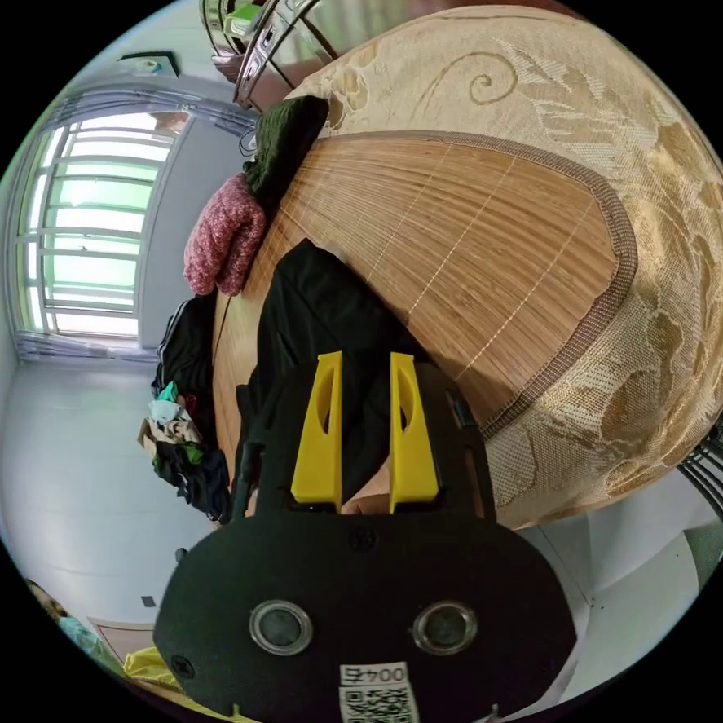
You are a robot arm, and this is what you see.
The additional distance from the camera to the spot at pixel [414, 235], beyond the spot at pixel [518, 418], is 7.0cm.
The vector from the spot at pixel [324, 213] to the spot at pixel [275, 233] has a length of 22.9cm.
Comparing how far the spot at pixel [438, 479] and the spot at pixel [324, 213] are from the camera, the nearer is the spot at pixel [438, 479].
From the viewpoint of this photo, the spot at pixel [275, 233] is 48.9cm away.
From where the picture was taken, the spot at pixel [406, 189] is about 20.5cm away.
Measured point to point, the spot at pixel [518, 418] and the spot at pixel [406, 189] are 24.3cm apart.
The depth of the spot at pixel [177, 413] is 78.0cm.
